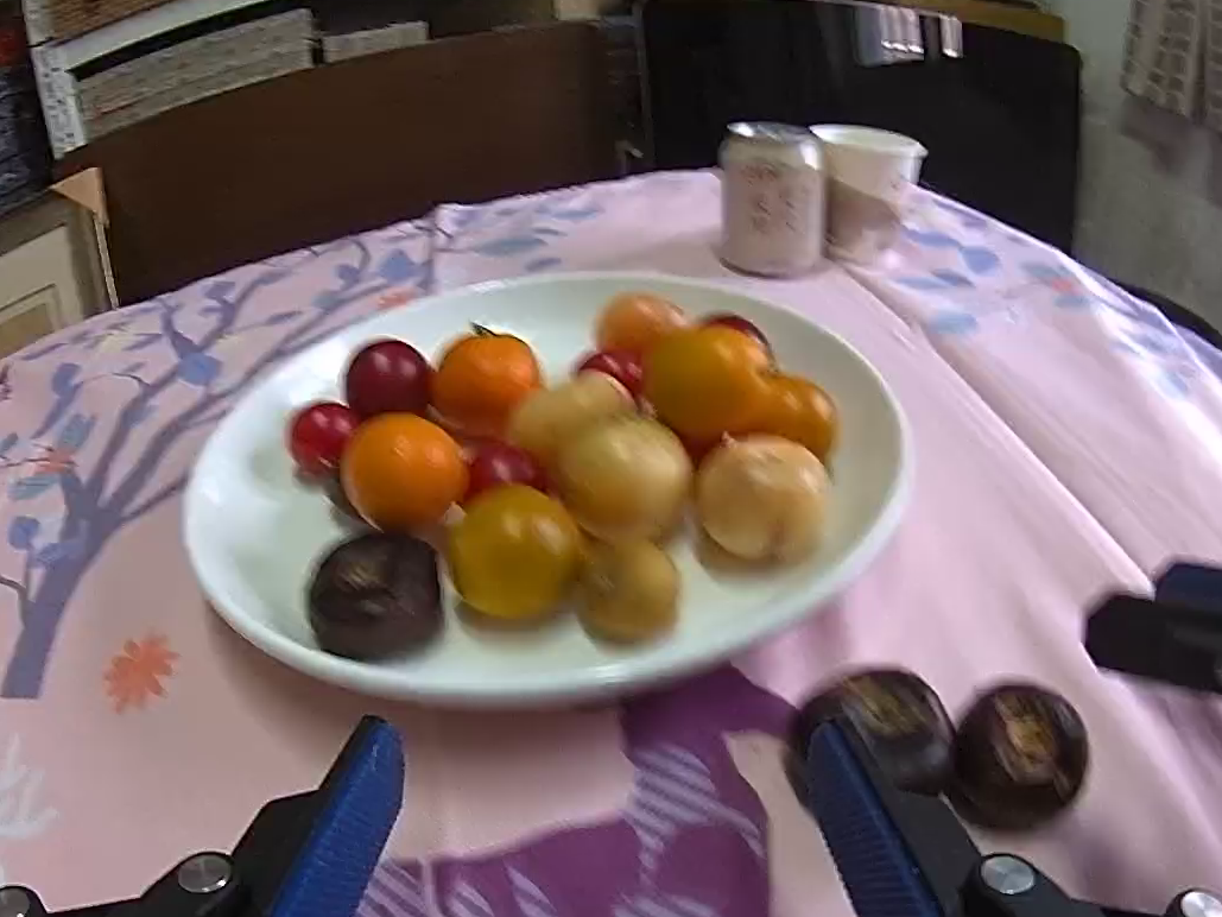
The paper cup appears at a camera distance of 15.1 in.
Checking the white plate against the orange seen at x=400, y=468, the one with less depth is the orange.
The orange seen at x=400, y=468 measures 1.5 in across.
